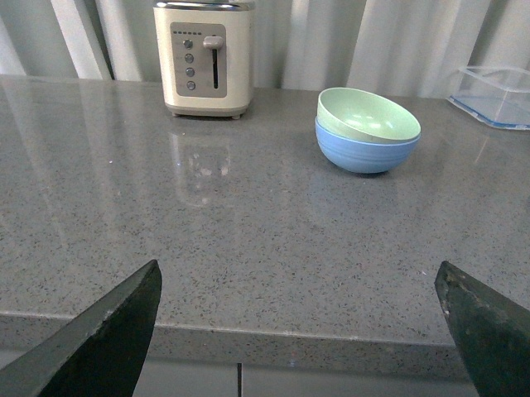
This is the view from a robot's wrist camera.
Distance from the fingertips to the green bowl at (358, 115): 427 mm.
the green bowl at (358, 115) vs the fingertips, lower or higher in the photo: Higher.
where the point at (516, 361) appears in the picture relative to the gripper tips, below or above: Below.
